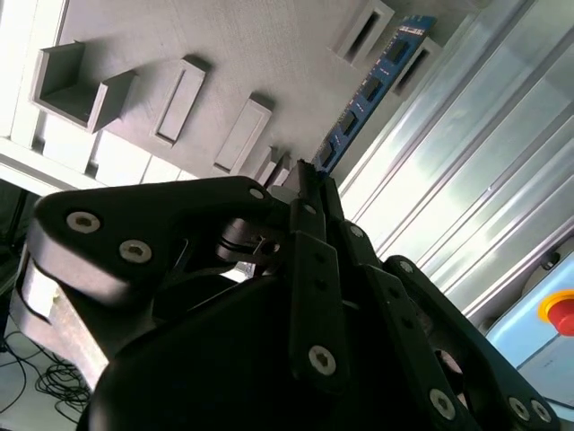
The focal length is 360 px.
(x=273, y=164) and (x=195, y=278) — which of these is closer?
(x=195, y=278)

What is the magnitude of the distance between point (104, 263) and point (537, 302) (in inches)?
13.22

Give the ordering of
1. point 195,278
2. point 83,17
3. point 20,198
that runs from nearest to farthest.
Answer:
point 195,278 < point 83,17 < point 20,198

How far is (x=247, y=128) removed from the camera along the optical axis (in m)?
0.237

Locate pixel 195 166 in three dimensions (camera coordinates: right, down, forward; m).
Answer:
(-0.066, -0.034, 0.262)

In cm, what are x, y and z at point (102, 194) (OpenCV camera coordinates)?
(-4.2, -0.4, 8.1)

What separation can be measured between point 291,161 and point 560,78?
189 millimetres

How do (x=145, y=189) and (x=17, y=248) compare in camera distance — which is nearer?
(x=145, y=189)

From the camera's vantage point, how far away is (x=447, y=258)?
31.2 centimetres

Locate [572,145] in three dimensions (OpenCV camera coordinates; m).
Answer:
(0.212, -0.050, 0.259)

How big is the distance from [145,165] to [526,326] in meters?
0.343

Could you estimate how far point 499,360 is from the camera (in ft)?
0.305

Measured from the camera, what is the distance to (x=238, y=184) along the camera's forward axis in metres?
0.112

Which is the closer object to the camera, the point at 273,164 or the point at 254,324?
the point at 254,324

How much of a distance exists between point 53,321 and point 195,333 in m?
0.034

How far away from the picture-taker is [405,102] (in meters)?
0.245

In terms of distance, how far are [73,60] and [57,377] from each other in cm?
178.2

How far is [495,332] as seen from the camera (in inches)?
12.25

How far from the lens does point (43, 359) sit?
1495mm

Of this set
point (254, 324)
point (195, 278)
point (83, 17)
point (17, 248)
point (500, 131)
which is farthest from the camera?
point (17, 248)

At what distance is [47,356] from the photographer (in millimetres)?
1485

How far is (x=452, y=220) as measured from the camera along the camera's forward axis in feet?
0.957
